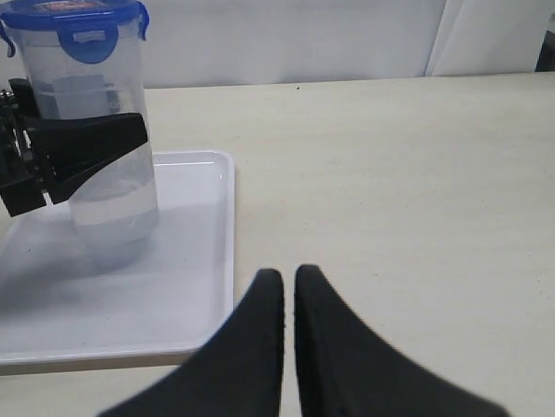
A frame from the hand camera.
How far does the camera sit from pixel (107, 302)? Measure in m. approximately 0.350 meters
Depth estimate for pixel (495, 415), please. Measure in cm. approximately 5.4 centimeters
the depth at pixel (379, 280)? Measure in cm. approximately 37.0 centimeters
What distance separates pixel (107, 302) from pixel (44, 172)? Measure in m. approximately 0.115 meters
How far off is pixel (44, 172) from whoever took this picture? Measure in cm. approximately 28.5 centimeters
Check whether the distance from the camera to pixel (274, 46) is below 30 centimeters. no
